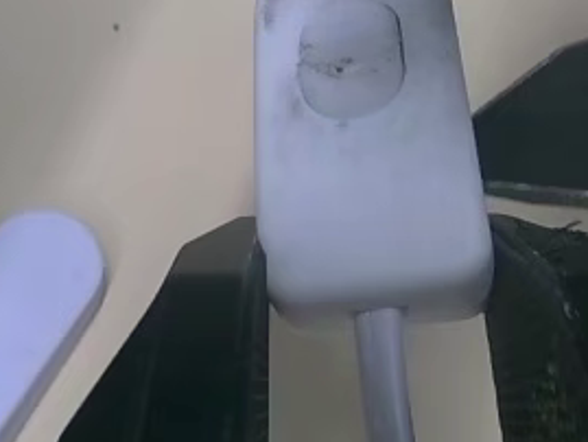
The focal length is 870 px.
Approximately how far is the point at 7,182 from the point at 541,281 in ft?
0.551

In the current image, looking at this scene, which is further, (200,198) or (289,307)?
(200,198)

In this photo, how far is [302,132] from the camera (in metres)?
0.100

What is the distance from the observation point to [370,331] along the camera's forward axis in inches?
3.70

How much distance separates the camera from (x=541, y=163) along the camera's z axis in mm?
121

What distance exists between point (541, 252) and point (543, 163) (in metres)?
0.038

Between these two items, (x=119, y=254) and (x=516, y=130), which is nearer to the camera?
(x=516, y=130)

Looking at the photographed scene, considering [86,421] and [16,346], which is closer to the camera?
[86,421]

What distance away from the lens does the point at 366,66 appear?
100 mm

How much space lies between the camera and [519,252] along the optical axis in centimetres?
8.8

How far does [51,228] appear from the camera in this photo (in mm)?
188

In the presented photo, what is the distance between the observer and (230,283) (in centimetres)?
8.3

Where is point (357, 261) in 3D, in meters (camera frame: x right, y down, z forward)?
(0.007, 0.004, 0.093)

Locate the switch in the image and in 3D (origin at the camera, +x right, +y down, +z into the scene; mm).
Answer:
(368,106), at (9, -13, 99)

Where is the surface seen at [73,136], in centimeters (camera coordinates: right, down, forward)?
(-5.8, -2.2, 22.5)

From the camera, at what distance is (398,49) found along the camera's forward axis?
0.101 metres

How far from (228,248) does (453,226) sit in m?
0.024

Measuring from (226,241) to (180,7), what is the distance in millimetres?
172
